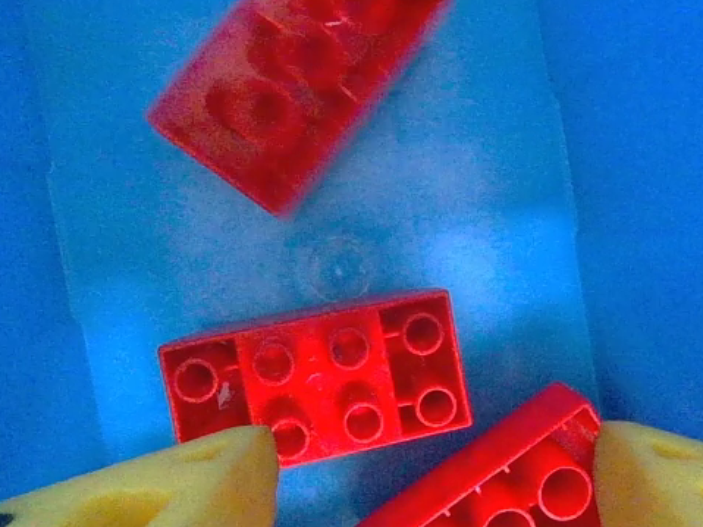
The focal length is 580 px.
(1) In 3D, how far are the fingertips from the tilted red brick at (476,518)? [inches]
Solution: 1.7 in.
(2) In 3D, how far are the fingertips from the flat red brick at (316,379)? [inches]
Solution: 1.6 in.
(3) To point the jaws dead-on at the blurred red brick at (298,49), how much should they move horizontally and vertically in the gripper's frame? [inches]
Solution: 1.2 in left; 2.2 in up.
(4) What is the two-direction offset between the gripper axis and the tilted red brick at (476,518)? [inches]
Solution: 0.4 in right; 1.5 in down.
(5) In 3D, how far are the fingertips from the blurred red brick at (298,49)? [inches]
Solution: 3.5 in.
